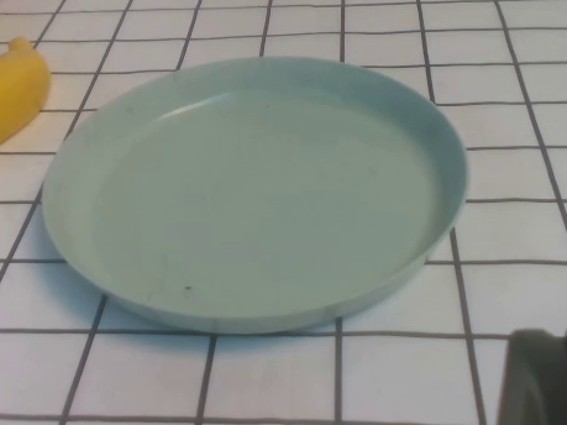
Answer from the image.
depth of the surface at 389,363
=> The depth is 28.9 cm.
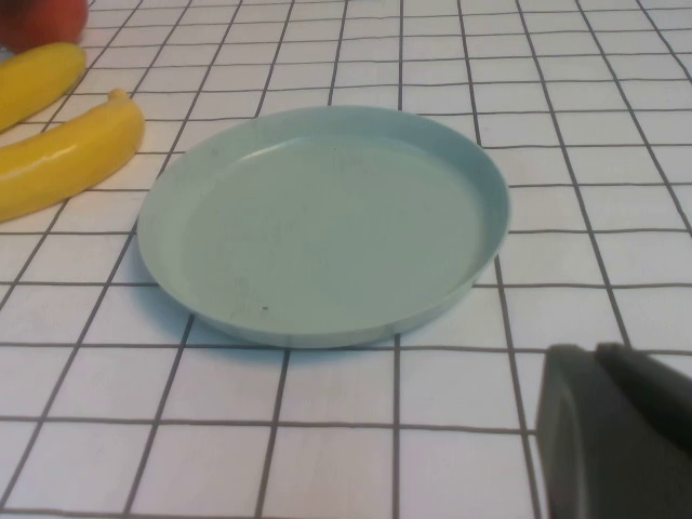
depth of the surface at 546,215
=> The depth is 37.1 cm.
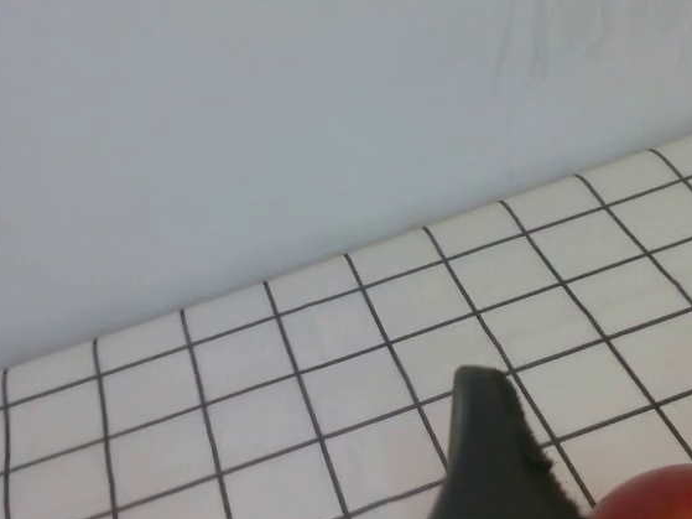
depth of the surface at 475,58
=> The depth is 37.2 cm.
